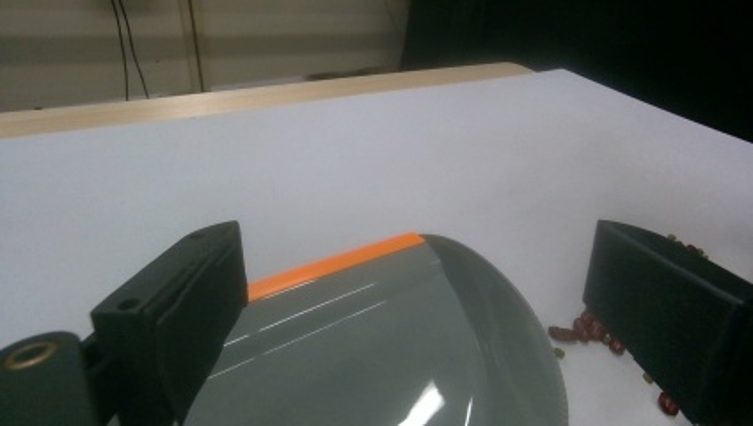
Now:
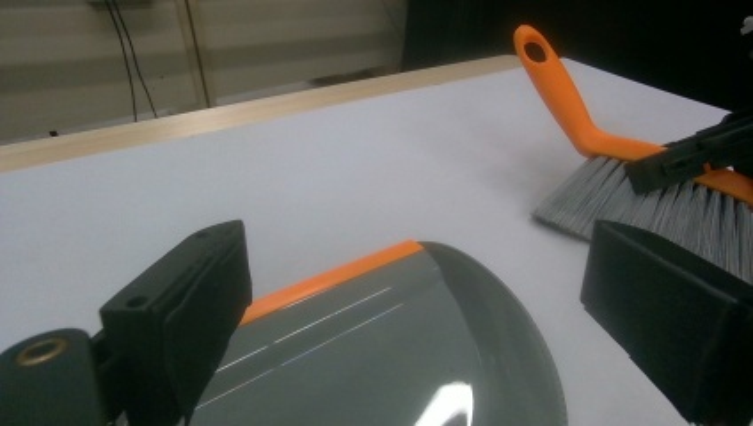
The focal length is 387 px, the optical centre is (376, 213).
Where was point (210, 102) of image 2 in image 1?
[204, 87]
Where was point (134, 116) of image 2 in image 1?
[125, 95]
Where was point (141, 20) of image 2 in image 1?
[139, 1]
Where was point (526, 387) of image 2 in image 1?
[524, 383]
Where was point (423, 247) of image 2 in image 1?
[425, 240]
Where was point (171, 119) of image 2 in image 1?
[163, 101]
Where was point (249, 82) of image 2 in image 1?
[246, 73]
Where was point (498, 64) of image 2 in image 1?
[499, 69]
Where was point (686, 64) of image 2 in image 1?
[679, 84]
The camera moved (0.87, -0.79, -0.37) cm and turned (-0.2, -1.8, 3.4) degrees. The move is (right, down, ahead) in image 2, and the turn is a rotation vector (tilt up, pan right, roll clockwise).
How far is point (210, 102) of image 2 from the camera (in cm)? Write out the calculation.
Match in image 1: (204, 87)
Lens distortion: small
Corrected for the turn = (204, 87) rotated by (0.2, 1.8, -3.4) degrees = (211, 97)
Parallax in y = 97 - 102 = -5 px, too small to triangulate
Depth: about 140.2 cm
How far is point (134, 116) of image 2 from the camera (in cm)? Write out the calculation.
Match in image 1: (125, 95)
Lens distortion: small
Corrected for the turn = (125, 95) rotated by (0.2, 1.8, -3.4) degrees = (135, 110)
Parallax in y = 110 - 116 = -6 px, too small to triangulate
Depth: about 122.8 cm
